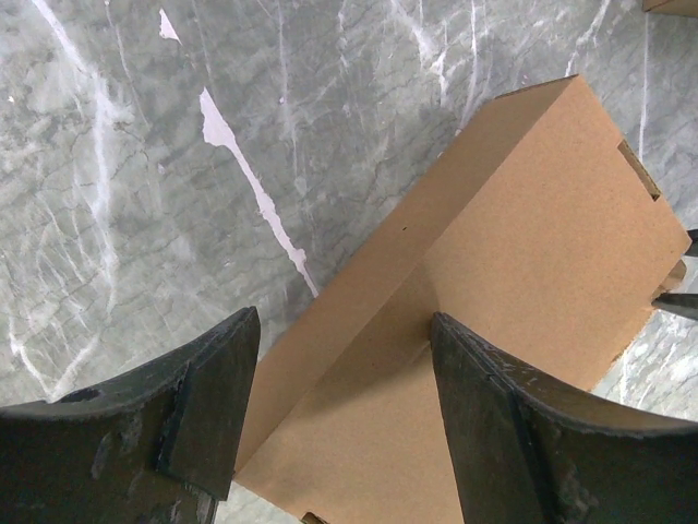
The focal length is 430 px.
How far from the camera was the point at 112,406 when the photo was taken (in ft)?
0.218

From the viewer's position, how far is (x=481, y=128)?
6.99 inches

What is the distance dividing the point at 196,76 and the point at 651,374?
0.972ft

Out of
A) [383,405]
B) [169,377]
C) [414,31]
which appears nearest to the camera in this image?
[169,377]

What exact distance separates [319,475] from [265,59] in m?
0.154

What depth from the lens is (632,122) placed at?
0.716ft

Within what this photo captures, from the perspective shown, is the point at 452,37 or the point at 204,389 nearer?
the point at 204,389

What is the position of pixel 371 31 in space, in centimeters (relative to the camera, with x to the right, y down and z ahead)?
(1.0, -9.5, 17.3)

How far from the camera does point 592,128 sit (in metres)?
0.151

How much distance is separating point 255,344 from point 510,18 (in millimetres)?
178

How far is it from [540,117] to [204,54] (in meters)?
0.124

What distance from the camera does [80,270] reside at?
0.528ft

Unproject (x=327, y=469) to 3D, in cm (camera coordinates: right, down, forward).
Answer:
(-0.7, 7.0, 14.6)

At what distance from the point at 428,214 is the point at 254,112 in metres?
0.078

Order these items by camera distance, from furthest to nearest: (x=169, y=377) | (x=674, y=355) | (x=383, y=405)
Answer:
(x=674, y=355) → (x=383, y=405) → (x=169, y=377)

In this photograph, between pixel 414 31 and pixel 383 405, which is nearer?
pixel 383 405

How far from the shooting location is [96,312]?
16.5 centimetres

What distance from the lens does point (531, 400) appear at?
75mm

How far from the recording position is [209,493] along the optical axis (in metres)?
0.104

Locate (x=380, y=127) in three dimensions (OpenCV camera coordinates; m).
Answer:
(0.014, -0.059, 0.182)

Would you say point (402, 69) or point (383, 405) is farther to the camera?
point (402, 69)

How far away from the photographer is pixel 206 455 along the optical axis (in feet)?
0.326
